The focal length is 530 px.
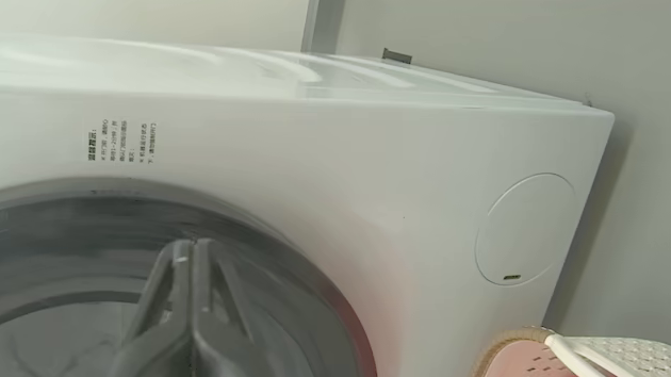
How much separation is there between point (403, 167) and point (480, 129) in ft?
0.240

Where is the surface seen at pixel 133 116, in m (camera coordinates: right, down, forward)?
(-0.141, -0.052, 0.357)

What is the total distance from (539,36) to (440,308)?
32.1cm

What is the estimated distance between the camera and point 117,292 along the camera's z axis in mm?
382

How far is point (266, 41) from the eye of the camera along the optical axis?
97.8cm

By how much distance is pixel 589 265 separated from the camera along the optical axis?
1.875ft

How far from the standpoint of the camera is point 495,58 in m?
0.700

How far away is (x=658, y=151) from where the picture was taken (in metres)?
0.514

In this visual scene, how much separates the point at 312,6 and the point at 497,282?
0.645m

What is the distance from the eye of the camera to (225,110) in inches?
15.12

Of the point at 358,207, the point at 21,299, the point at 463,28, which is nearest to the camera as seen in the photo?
the point at 21,299

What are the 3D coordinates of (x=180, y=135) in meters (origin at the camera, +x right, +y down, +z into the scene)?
(-0.112, -0.040, 0.375)

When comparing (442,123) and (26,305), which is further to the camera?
(442,123)

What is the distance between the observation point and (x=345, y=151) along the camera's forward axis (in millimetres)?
434

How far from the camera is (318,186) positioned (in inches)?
17.02

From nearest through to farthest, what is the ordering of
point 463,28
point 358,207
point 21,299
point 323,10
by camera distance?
point 21,299 → point 358,207 → point 463,28 → point 323,10

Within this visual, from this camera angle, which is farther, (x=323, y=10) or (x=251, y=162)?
(x=323, y=10)

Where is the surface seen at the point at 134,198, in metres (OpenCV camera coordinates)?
(-0.138, 0.006, 0.346)

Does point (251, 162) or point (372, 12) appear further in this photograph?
point (372, 12)

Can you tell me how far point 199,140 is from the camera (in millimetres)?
381

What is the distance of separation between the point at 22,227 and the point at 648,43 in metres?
0.536

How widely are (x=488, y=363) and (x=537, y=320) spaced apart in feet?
0.424

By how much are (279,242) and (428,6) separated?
0.547 meters
